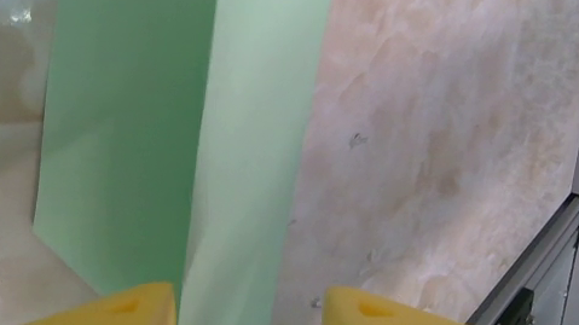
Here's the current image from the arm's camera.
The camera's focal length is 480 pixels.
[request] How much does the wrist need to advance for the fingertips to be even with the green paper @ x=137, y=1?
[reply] 0.054 m or so.
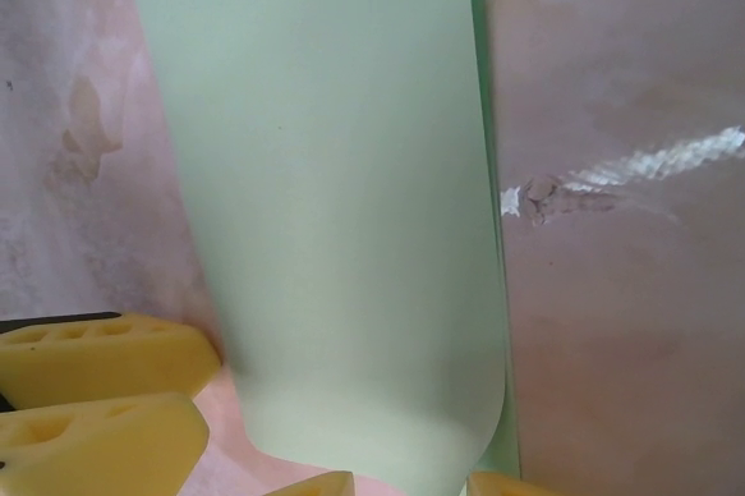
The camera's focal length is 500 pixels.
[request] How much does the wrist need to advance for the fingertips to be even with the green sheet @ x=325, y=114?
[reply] 0.033 m or so.
